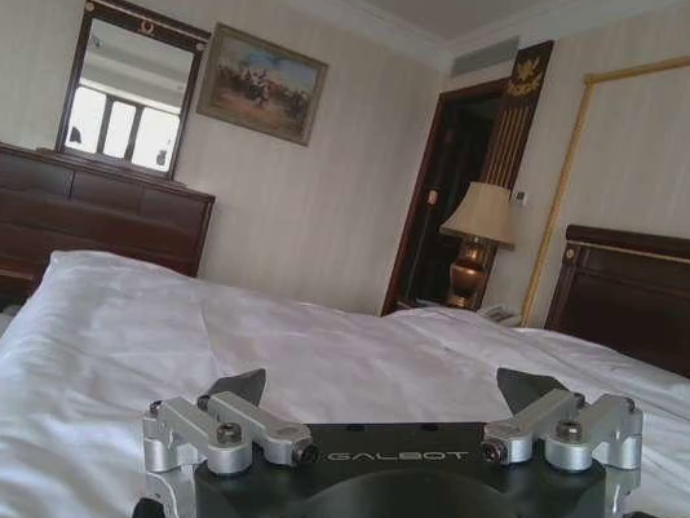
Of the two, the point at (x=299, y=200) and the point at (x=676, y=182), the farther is the point at (x=299, y=200).
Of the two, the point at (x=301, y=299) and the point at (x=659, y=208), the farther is the point at (x=301, y=299).
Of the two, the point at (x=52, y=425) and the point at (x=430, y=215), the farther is the point at (x=430, y=215).
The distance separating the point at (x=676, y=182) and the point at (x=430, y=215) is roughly 2.06 m.
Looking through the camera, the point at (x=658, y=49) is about 2.34 m away.
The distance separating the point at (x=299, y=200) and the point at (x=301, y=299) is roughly 0.75 m.
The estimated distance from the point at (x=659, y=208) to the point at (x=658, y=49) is 0.79 m.
